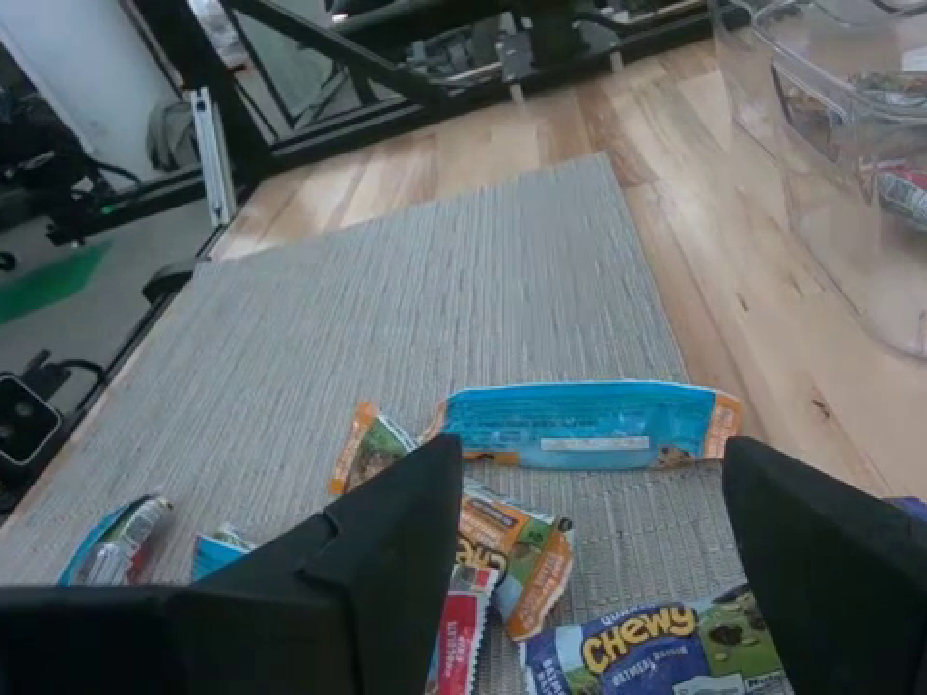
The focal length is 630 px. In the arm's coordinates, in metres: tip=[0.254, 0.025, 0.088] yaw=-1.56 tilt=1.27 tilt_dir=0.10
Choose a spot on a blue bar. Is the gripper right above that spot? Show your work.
Blue bar: pixel (580, 425)
Spot straight below the gripper: below the image
Gap right in the image ~ -0.019 m
Gap up in the image ~ 0.108 m
Image right, in the arm's axes = (cos(yaw), sin(yaw)) = (cos(-1.56), sin(-1.56)) = (0.011, -1.000)
Image up, in the arm's axes = (-sin(yaw), cos(yaw)) = (1.000, 0.011)
Move = gap right * image right + gap up * image up = -0.019 * (0.011, -1.000) + 0.108 * (1.000, 0.011) = (0.108, 0.020) m
Goal = tip + move = (0.254, 0.025) + (0.108, 0.020) = (0.362, 0.045) m
Distance to move = sqrt(0.108**2 + 0.020**2) = 0.110 m
Lined up (within 0.02 m)? 0.110 >= 0.02, so no
